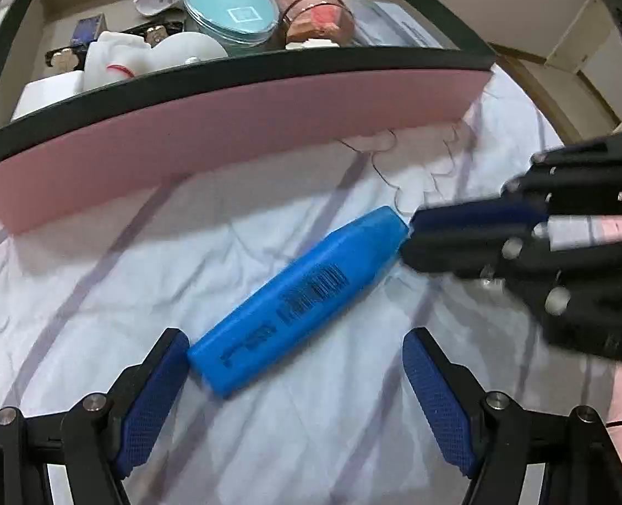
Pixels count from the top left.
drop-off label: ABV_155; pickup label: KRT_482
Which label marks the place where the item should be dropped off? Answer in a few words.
ABV_155
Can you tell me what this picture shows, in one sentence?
Black gripper fingers with blue pads surround a blue highlighter lying on a wrinkled white cloth with purple-grey stripes, next to a pink box with a dark rim that holds assorted small items.
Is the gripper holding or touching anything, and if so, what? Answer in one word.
Highlighter
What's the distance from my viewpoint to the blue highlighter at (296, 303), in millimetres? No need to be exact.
Roughly 116 mm from the viewpoint.
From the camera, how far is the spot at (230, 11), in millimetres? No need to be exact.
Its depth is about 148 mm.
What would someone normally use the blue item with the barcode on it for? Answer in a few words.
Highlighting text
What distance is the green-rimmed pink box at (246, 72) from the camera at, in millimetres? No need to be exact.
Depth: 107 mm.
